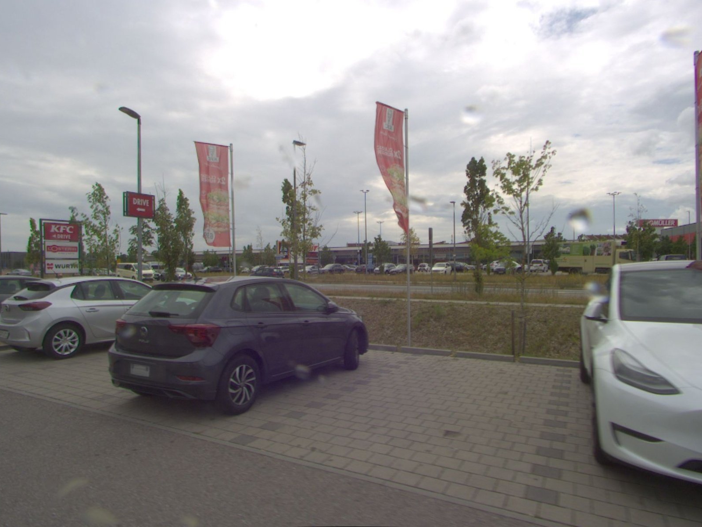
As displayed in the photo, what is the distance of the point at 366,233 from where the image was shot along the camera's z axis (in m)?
55.1

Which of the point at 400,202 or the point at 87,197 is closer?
the point at 400,202

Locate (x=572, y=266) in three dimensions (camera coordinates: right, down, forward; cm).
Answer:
(2318, 29, 4542)

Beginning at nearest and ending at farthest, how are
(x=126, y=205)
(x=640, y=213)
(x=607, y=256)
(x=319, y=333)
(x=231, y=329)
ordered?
(x=231, y=329), (x=319, y=333), (x=126, y=205), (x=640, y=213), (x=607, y=256)

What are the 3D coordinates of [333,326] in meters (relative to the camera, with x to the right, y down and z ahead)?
(-0.26, 0.88, 6.27)

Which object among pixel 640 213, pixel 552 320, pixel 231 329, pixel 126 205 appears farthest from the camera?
pixel 640 213

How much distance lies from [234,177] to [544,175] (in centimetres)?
1175

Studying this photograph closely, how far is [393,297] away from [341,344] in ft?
49.1

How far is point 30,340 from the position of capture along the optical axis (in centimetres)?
731

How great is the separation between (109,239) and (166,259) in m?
4.96

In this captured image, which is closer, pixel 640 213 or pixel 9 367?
pixel 9 367

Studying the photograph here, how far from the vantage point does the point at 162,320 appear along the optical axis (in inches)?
173

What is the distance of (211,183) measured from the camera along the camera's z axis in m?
16.9

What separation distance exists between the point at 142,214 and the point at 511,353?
37.8 feet

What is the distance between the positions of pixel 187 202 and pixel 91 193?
11.0 meters

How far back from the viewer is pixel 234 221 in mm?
17603

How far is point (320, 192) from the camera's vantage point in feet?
50.4

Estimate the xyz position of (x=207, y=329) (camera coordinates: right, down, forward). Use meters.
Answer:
(-1.45, 0.64, 4.32)

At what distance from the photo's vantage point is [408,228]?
1389 centimetres

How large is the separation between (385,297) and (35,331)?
1567 centimetres

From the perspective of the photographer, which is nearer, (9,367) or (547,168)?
(9,367)

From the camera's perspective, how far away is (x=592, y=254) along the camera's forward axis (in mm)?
43742

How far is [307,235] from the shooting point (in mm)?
14870
